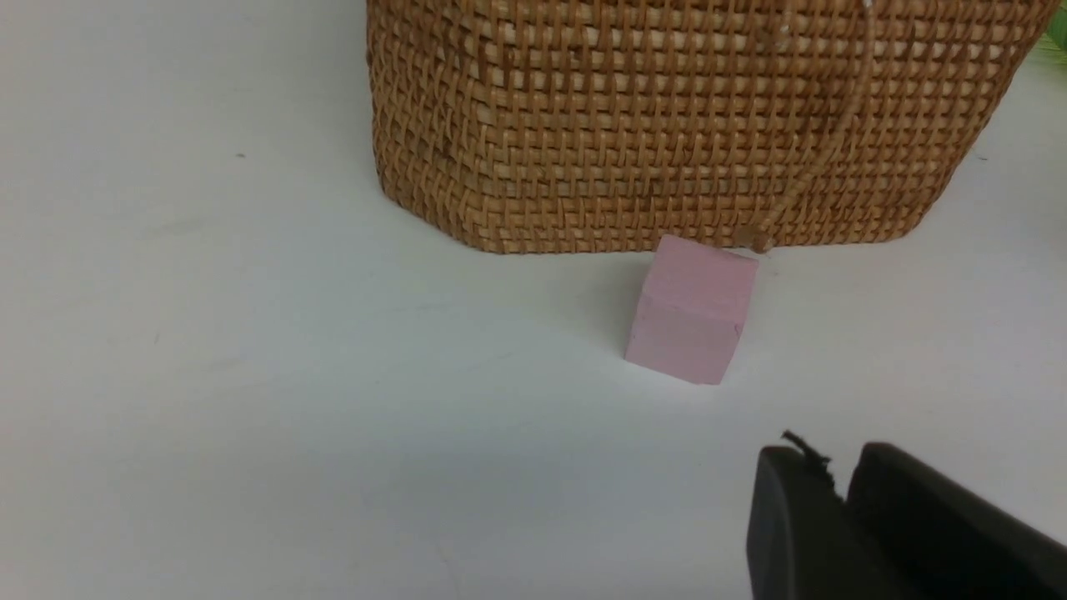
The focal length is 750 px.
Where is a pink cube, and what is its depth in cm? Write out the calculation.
Position in the image: (687, 327)
Edges: (672, 375), (710, 247)
Apparent span = √((710 - 672)² + (375 - 247)²) = 134 px
Physical span ≈ 4.7 cm
Depth = focal length × physical span / apparent span = 750 × 4.7 / 134 = 26.3 cm
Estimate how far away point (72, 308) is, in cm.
26.4
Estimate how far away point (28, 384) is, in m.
0.240
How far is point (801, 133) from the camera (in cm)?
27.8
